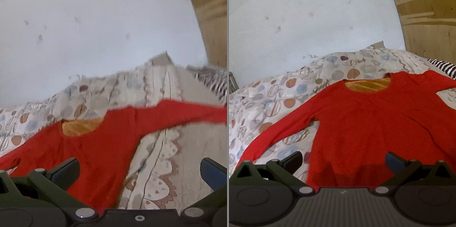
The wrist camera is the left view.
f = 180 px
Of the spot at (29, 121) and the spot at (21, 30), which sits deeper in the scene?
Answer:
spot at (21, 30)
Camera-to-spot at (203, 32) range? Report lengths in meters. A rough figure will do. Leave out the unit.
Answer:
1.22
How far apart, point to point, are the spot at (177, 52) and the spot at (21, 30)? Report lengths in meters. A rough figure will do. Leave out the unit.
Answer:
1.42
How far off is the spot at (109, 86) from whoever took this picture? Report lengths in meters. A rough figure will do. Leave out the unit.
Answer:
0.74
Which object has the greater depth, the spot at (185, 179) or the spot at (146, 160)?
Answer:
spot at (146, 160)
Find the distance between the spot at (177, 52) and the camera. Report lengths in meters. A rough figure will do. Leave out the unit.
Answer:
1.35
